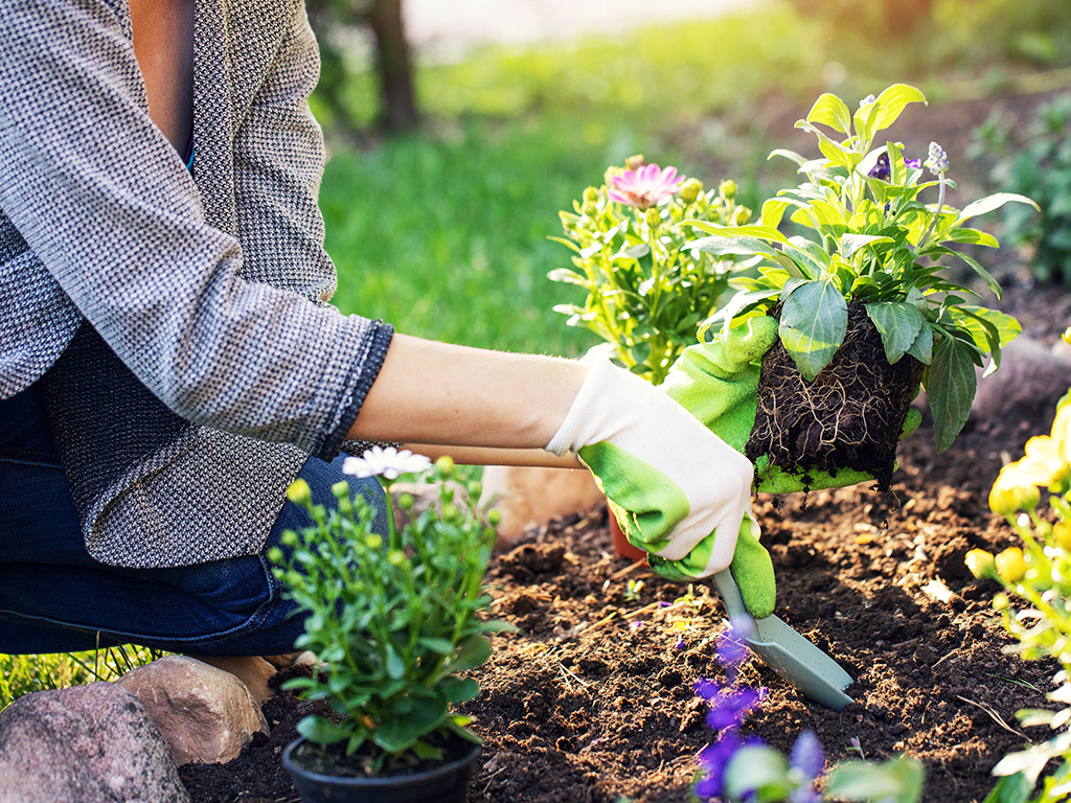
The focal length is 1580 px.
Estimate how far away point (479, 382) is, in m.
1.08
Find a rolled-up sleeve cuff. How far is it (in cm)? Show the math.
Pixel: (358, 387)
Edges: (324, 459), (386, 323)
Size in the image = sqrt((386 - 324)**2 + (459 - 323)**2) = 149 px
Real size ~ 10.0 cm
Depth = focal length * real size / size in the image = 1580 * 10.0 / 149 = 106.0 cm
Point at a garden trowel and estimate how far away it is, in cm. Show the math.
Pixel: (790, 651)
Edges: (713, 579), (846, 705)
Size in the image = sqrt((846 - 713)**2 + (705 - 579)**2) = 183 px
Real size ~ 13.7 cm
Depth = focal length * real size / size in the image = 1580 * 13.7 / 183 = 118.3 cm
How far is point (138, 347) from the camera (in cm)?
104.7
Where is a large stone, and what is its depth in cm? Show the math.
Pixel: (196, 708)
Edges: (132, 669), (249, 740)
Size in the image = sqrt((249 - 132)**2 + (740 - 669)**2) = 137 px
Real size ~ 10.4 cm
Depth = focal length * real size / size in the image = 1580 * 10.4 / 137 = 119.9 cm
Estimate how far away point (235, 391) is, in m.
1.04
